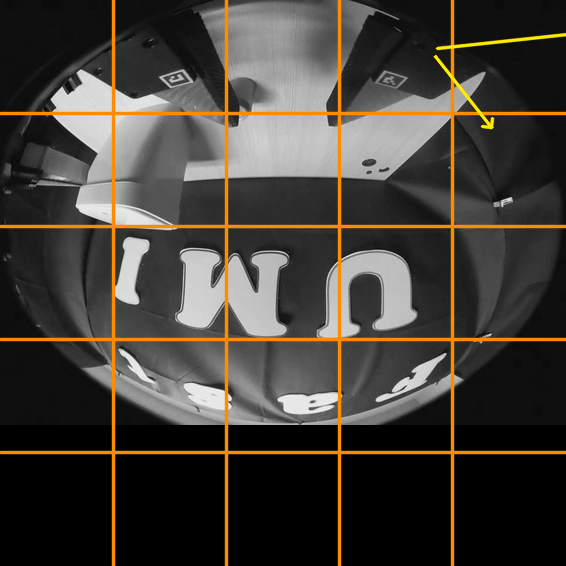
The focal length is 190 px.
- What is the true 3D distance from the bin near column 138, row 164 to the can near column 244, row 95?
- 21.9 cm
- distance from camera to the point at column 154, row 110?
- 28.3 cm
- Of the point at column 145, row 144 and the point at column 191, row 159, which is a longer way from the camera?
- The point at column 191, row 159
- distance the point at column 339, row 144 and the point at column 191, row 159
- 49.0 cm
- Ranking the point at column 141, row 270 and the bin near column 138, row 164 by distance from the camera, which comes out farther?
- The point at column 141, row 270
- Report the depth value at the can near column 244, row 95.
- 25.3 cm
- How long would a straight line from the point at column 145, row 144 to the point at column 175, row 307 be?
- 52.4 cm
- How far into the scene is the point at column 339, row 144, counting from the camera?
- 51.1 cm
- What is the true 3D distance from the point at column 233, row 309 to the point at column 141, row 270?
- 33.9 cm
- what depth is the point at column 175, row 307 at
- 45.3 cm
